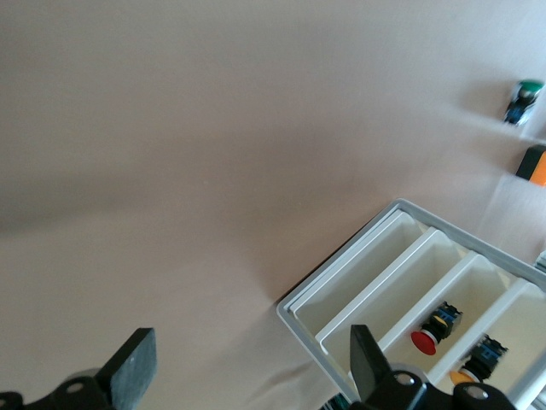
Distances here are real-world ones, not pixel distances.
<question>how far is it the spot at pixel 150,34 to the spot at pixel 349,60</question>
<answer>0.219 m</answer>
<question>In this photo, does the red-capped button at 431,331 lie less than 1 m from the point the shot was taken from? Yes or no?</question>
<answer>yes</answer>
